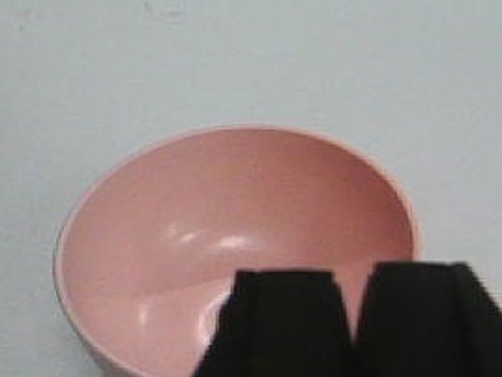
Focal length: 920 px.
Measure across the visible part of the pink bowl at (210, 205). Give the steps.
Actual span ~ 13.3 cm
Opposite edges: (62, 304), (391, 185)
Apparent span = sqrt((391 - 62)**2 + (304 - 185)**2) = 350 px
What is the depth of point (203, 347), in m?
0.357
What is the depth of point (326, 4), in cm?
59.5
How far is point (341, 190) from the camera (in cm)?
38.9
